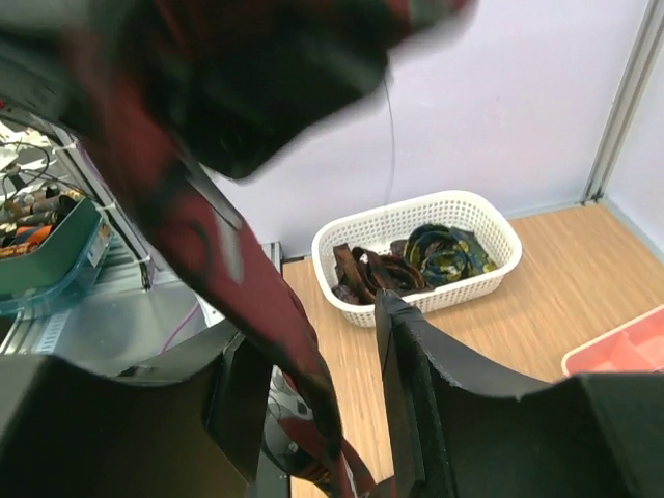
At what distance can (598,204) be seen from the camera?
858mm

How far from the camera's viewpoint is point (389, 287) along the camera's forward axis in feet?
2.342

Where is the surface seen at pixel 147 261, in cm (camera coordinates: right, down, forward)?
(-40.8, 2.9, 88.9)

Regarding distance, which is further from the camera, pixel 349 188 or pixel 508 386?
pixel 349 188

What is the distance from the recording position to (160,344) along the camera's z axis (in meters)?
0.772

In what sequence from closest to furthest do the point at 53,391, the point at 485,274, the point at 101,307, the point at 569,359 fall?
the point at 53,391 → the point at 569,359 → the point at 485,274 → the point at 101,307

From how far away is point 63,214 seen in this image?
870 millimetres

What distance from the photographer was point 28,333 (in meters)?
0.844

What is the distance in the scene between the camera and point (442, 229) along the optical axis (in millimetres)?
769

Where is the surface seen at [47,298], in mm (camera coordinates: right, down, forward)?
(-587, 102, 824)

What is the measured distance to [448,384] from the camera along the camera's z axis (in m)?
0.066

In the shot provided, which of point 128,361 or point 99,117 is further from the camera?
point 128,361

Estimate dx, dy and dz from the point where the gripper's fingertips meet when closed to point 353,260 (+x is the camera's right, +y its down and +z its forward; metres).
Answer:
(0.038, 0.004, 0.593)

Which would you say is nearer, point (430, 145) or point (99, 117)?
point (99, 117)

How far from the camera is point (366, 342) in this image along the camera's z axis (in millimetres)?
707

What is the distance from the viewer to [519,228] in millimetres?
844

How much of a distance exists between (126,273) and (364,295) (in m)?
0.579

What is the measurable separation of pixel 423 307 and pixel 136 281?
0.631m

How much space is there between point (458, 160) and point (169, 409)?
84.9cm

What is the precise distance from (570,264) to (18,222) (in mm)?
1124

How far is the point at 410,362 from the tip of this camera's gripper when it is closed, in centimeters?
6.1

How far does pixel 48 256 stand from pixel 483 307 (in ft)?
2.718

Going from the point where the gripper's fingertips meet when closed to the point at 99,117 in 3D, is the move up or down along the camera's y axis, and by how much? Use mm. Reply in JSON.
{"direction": "up", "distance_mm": 33}

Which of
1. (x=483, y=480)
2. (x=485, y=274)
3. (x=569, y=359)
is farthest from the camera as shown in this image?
(x=485, y=274)

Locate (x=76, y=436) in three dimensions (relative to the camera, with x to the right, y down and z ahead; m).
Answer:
(-0.024, 0.018, 0.037)

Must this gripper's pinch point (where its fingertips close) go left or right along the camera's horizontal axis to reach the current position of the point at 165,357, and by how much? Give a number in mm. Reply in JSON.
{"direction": "left", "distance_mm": 32}

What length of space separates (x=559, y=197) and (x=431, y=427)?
100.3 cm
